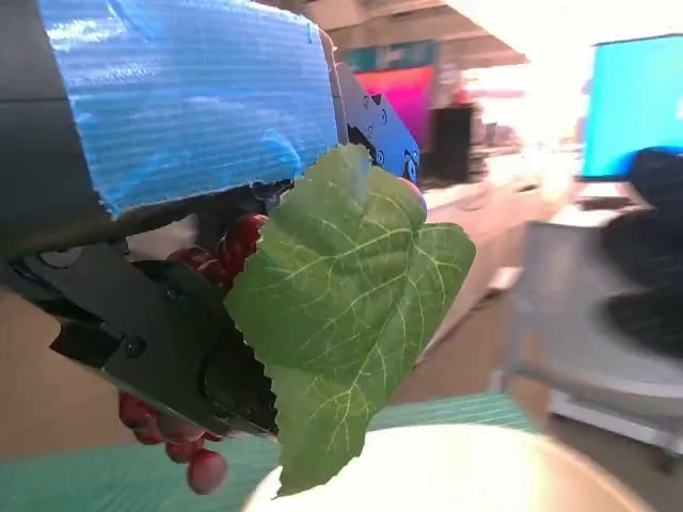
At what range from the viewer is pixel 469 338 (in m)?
2.241

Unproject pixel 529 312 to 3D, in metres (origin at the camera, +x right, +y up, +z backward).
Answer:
(0.460, -0.129, -1.009)

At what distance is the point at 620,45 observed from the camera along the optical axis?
1029 millimetres

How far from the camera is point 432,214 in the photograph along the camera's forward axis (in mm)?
1813

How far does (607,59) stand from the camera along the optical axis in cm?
104.5

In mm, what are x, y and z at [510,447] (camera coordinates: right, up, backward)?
(122, -135, -296)

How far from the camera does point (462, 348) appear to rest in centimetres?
213.2

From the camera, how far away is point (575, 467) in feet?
0.906

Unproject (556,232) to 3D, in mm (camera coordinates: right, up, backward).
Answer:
(469, 58, -901)

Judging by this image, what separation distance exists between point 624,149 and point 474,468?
1084 millimetres

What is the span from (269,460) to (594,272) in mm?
819

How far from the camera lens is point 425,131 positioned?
1.928 m

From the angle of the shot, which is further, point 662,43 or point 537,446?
point 662,43

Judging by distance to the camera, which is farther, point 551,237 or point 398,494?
point 551,237

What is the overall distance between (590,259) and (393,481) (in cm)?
78.7

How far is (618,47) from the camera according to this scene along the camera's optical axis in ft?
3.388

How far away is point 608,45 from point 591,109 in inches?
5.99

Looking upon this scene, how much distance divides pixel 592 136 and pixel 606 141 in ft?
0.118

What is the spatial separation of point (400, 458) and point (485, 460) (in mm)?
60

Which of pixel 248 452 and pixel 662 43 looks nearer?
pixel 248 452

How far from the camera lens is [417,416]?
0.403 meters
